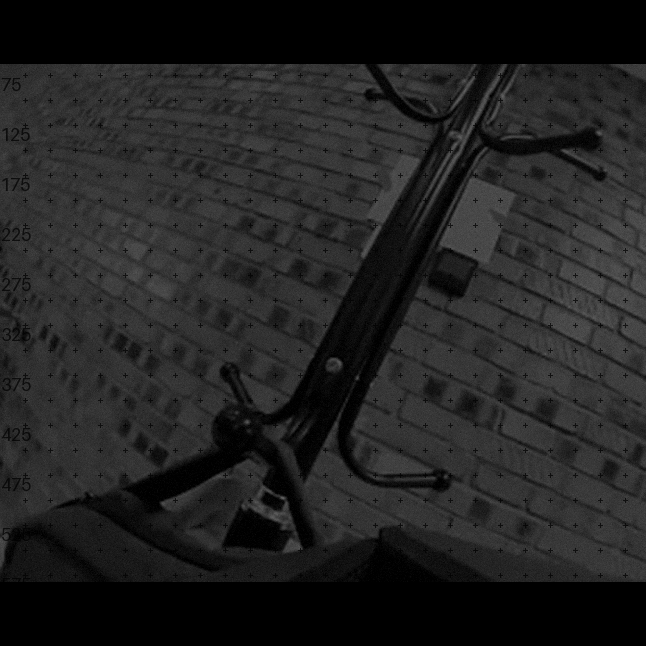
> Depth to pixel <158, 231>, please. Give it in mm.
909 mm
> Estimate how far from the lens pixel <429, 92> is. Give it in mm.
830 mm
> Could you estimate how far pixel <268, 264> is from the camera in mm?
781 mm
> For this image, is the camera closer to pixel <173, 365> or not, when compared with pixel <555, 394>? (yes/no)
No
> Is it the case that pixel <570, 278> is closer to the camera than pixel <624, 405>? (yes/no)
No
